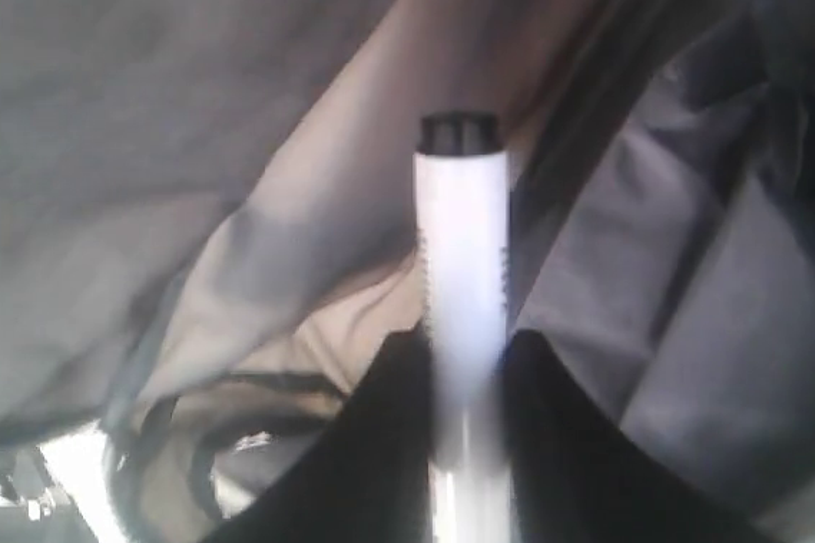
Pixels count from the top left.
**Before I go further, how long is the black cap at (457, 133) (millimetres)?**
About 12 mm.

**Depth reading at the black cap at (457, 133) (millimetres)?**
About 102 mm.

